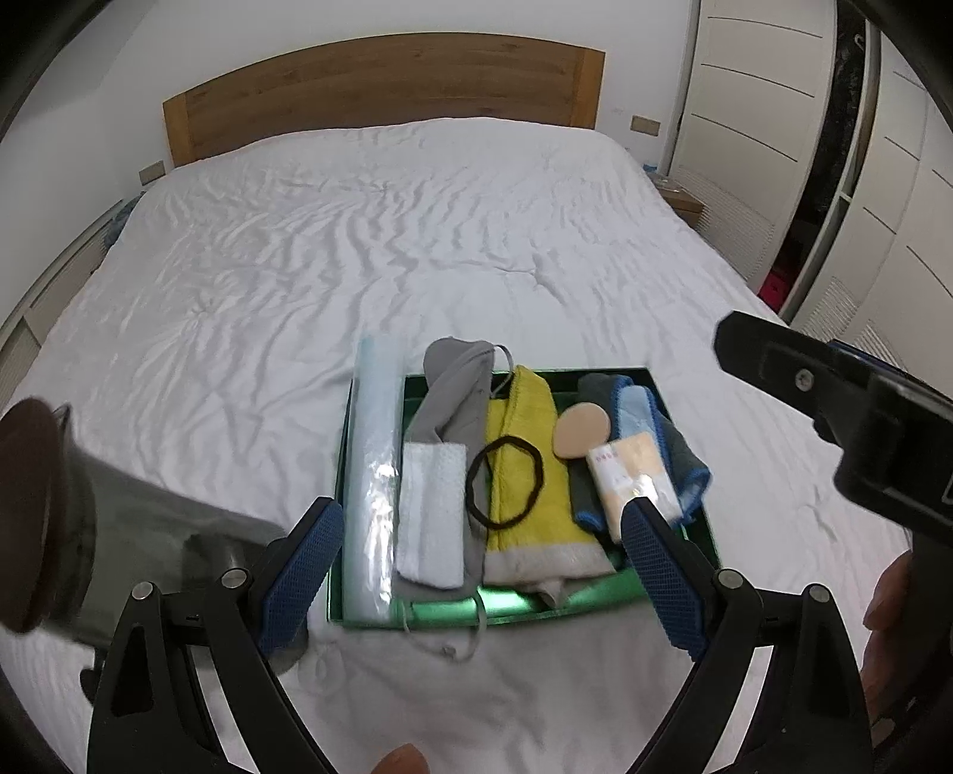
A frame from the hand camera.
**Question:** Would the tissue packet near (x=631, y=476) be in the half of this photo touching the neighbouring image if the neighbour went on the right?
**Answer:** Yes

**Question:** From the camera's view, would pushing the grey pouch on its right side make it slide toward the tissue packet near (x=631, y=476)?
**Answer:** No

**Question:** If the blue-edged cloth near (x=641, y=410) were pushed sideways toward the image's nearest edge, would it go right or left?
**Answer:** Right

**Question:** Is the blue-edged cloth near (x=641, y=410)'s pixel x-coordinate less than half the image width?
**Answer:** No

